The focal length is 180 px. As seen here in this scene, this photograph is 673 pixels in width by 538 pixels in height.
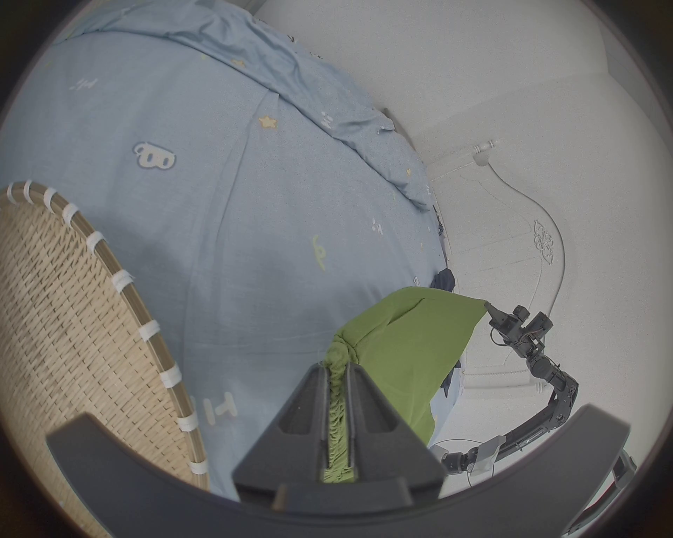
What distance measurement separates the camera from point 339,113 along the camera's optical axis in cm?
35.8

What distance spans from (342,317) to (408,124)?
1707 mm

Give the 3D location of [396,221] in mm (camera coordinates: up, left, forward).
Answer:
(144, -182, 519)

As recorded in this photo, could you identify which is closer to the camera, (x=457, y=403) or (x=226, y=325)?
(x=226, y=325)

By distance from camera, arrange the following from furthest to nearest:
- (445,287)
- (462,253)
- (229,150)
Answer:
1. (462,253)
2. (445,287)
3. (229,150)

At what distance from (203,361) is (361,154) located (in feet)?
1.779

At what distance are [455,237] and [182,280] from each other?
116.8 centimetres

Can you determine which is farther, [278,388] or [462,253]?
[462,253]

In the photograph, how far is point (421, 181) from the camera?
67.6 centimetres

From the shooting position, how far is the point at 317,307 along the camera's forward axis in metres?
0.236

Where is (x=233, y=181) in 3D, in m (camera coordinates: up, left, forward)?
(0.104, 0.121, 0.186)

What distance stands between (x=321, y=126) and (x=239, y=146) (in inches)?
9.41

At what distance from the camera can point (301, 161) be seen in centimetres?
27.9

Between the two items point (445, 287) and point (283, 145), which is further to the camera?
point (445, 287)

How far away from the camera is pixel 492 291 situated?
74.2cm

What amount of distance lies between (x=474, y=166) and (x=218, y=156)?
132.8 centimetres

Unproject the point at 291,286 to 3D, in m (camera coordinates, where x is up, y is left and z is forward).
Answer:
(-0.021, 0.053, 0.216)

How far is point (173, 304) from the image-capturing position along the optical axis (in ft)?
0.399

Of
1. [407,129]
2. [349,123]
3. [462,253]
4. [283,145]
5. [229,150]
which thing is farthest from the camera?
[407,129]

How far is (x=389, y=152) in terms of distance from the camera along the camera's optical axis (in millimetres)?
512

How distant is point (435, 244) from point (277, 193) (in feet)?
2.702

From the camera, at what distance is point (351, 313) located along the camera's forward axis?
28.2 cm

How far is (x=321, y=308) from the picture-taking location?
9.52 inches
